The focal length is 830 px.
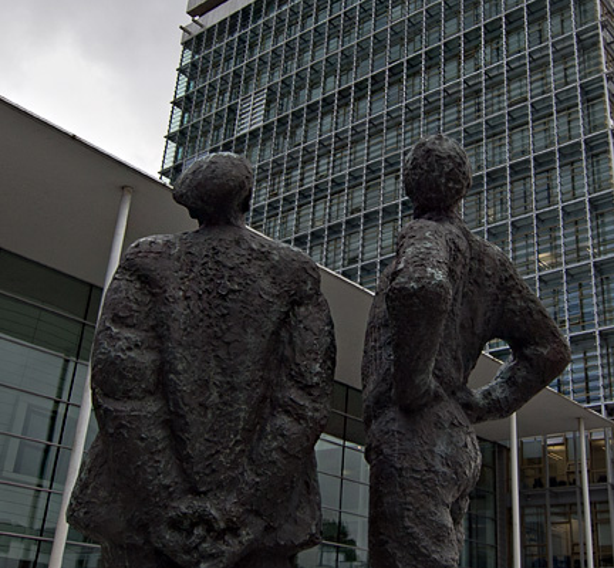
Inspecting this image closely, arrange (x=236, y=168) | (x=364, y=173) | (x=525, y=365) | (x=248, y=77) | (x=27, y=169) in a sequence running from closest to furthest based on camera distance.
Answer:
(x=236, y=168)
(x=525, y=365)
(x=27, y=169)
(x=364, y=173)
(x=248, y=77)

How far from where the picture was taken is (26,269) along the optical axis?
605 inches

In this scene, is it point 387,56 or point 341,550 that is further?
point 387,56

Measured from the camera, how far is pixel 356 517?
2103 cm

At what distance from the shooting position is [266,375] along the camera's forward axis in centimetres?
296

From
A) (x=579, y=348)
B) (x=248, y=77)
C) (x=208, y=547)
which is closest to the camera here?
(x=208, y=547)

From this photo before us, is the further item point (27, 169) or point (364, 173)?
point (364, 173)

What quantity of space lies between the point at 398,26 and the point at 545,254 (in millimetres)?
14820

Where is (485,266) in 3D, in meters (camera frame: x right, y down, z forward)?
(0.77, -0.08, 3.72)

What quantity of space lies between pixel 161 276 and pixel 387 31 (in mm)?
39722

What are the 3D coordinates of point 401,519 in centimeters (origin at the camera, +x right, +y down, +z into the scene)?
(34, 87, 316)

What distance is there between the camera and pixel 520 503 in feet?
101

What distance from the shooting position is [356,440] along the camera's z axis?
70.6ft

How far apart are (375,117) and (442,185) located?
3600 centimetres

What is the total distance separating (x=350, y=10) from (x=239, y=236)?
4222 cm

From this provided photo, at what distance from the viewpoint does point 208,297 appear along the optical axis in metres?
2.97

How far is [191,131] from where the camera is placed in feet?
155

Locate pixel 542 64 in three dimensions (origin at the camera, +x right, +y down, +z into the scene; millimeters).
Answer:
(9527, -9003, 34643)

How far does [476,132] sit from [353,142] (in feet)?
20.6

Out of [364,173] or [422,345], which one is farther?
[364,173]

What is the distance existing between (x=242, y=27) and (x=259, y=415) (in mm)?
47940

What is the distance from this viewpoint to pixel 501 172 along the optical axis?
113 ft

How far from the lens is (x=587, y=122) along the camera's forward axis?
3258cm
